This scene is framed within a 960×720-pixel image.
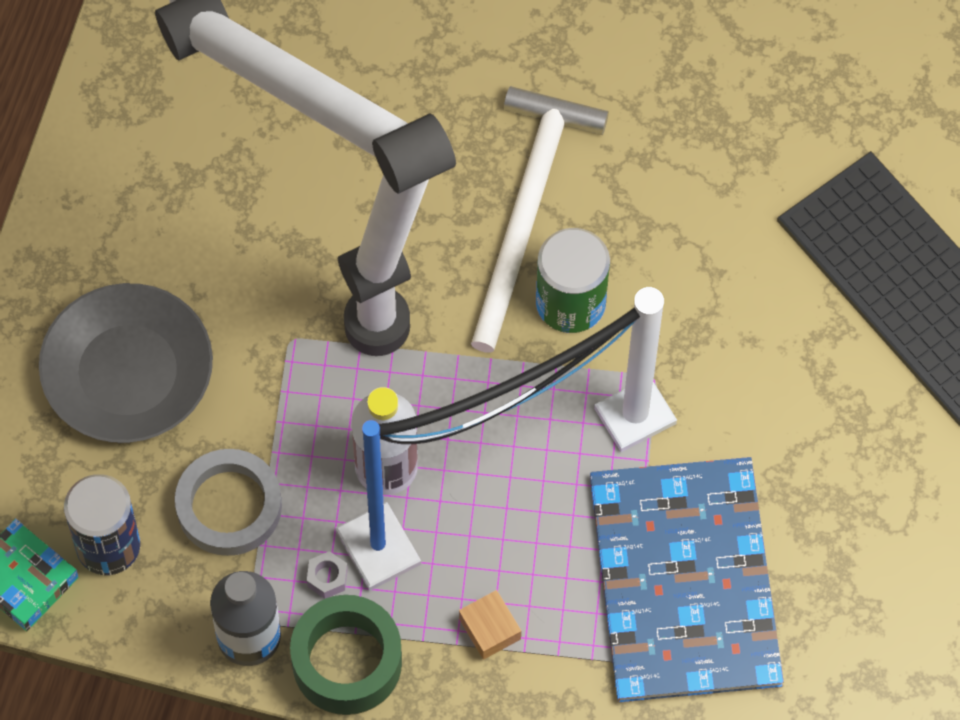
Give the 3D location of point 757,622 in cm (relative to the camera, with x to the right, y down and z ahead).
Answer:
(28.0, 26.5, 349.0)

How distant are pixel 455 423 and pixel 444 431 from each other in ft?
0.814

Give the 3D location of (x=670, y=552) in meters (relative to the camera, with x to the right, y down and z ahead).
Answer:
(0.194, 0.196, 3.519)

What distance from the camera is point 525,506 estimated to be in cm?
355.5

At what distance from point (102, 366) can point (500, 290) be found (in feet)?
1.389

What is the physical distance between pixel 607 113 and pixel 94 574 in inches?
29.13

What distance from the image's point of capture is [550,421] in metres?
3.592

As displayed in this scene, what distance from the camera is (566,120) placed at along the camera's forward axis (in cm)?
371.3

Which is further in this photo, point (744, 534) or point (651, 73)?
point (651, 73)

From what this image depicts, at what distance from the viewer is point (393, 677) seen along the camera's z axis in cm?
344.1

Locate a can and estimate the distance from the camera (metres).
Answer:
(102, 524), 3.417 metres

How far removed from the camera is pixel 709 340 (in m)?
3.633

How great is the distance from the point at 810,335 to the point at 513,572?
0.411 metres

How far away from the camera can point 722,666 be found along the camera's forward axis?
347.1cm

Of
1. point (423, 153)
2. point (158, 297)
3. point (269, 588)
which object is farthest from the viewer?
point (158, 297)

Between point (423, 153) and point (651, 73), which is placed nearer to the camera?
point (423, 153)

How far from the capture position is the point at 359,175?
3708 mm

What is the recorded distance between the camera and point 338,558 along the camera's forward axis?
350.9 centimetres
